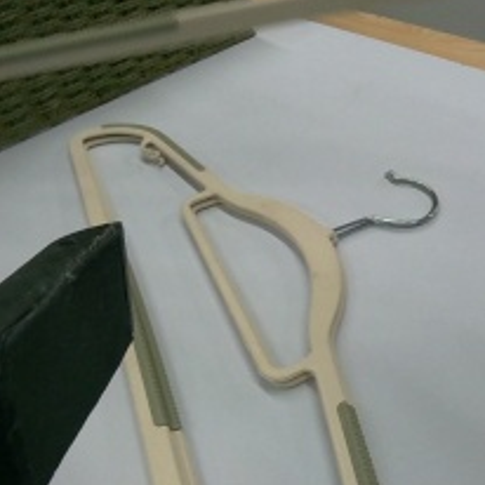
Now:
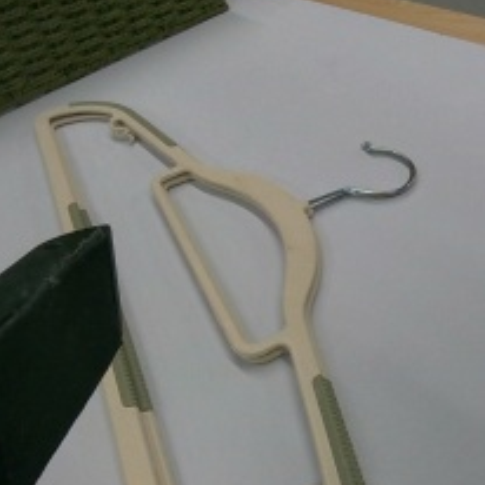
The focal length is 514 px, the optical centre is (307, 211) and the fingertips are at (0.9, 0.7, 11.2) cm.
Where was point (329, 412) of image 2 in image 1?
[353, 439]
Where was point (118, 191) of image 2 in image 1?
[149, 213]
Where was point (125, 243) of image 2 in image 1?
[155, 263]
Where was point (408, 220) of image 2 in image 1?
[430, 250]
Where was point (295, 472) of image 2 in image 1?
out of view
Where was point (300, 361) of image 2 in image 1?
[324, 387]
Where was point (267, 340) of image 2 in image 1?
[293, 365]
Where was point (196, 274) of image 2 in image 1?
[224, 297]
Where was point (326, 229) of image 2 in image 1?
[350, 257]
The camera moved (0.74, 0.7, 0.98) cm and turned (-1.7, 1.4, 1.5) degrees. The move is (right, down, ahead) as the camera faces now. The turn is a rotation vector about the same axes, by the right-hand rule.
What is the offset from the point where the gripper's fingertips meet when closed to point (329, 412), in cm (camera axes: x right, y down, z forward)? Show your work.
In image 1: (353, 439)
Lens distortion: small
Corrected for the turn = (353, 439) rotated by (1.7, -1.4, -1.5) degrees = (346, 419)
Disparity in x = 346 - 329 = 17 px
Pixels from centre = 346 - 307 = 39 px
Depth = (focal length * move right - pixels from centre * move ahead) / disparity = (514 * 0.74 - 39 * 0.98) / 17 = (380.36 - 38.22) / 17 = 342.14 / 17 = 20.1 cm
Right of the camera = (x - centre x) * depth / focal length = (329 - 307) * 20.1 / 514 = 0.9 cm
Down from the camera = (y - centre y) * depth / focal length = (412 - 211) * 20.1 / 514 = 7.9 cm
Offset = (right, down, depth) - fingertips = (0.9, 7.9, 20.1) - (0.9, 0.7, 11.2) = (0.0, 7.2, 8.9) cm
Is that point where the fingertips would close? no
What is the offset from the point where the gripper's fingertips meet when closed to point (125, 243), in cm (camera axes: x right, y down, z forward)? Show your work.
In image 1: (155, 263)
Lens distortion: small
Corrected for the turn = (155, 263) rotated by (1.7, -1.4, -1.5) degrees = (143, 252)
Disparity in x = 143 - 125 = 18 px
Pixels from centre = 143 - 307 = -164 px
Depth = (focal length * move right - pixels from centre * move ahead) / disparity = (514 * 0.74 - (-164) * 0.98) / 18 = (380.36 - (-160.72)) / 18 = 541.08 / 18 = 30.1 cm
Right of the camera = (x - centre x) * depth / focal length = (125 - 307) * 30.1 / 514 = -10.7 cm
Down from the camera = (y - centre y) * depth / focal length = (243 - 211) * 30.1 / 514 = 1.9 cm
Offset = (right, down, depth) - fingertips = (-10.7, 1.9, 30.1) - (0.9, 0.7, 11.2) = (-11.6, 1.2, 18.9) cm
Is that point where the fingertips would close? no
